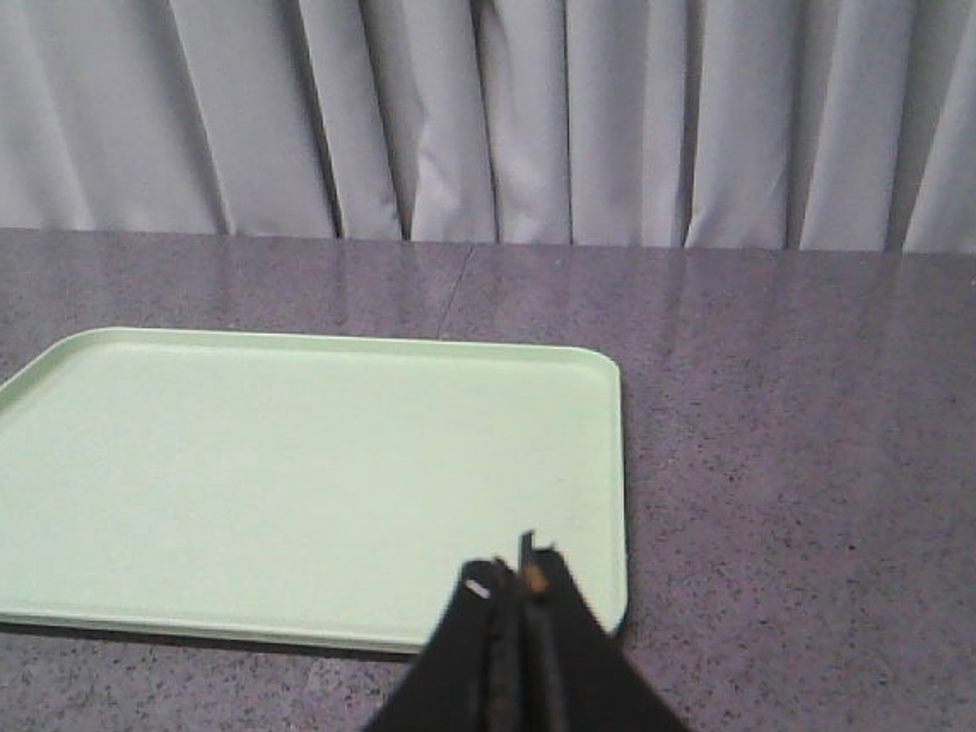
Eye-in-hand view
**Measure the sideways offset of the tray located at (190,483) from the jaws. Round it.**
Roughly 16 cm to the left.

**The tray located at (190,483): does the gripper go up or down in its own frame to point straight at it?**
It's down.

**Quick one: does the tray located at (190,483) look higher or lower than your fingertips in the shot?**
In the shot, the tray located at (190,483) appears higher than the fingertips.

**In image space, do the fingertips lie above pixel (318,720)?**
Yes.

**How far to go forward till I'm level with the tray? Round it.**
29 cm or so.

